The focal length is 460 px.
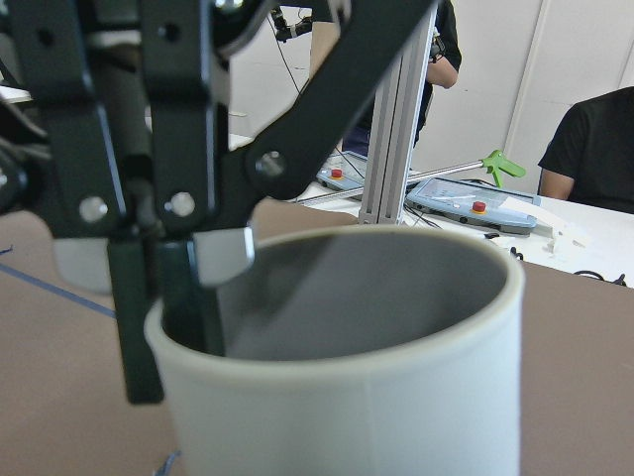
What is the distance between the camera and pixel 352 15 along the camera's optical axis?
0.280ft

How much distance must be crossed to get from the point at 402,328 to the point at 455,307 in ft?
0.06

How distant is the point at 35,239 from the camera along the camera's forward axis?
635 mm

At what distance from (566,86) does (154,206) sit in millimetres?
2507

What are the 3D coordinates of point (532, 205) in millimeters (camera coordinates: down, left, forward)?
(-74, -515, 1101)

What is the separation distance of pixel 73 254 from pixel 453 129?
252.5 cm

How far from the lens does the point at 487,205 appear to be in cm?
108.2

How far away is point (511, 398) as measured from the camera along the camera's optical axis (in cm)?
9.9

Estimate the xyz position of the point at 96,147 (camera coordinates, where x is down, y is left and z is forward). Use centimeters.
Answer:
(-1.8, 4.5, 9.4)

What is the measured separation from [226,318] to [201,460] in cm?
4.7

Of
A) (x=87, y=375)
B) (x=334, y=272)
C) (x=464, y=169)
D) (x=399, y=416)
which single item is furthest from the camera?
(x=464, y=169)

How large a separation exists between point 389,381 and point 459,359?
0.048 feet

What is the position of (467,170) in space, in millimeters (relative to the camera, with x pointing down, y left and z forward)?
(-177, -397, 1224)

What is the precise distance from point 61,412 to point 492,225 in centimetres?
90.0

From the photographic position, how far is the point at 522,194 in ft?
3.85

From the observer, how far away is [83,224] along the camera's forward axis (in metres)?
0.10

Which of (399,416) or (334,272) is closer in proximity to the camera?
(399,416)

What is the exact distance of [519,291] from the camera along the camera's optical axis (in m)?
0.10

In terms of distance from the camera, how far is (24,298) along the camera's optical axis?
50.8cm

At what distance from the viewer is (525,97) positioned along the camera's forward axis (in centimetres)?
225.3

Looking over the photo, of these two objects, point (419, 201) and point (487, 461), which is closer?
point (487, 461)

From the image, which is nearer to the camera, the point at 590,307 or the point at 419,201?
the point at 590,307

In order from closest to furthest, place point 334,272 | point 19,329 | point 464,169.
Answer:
point 334,272
point 19,329
point 464,169
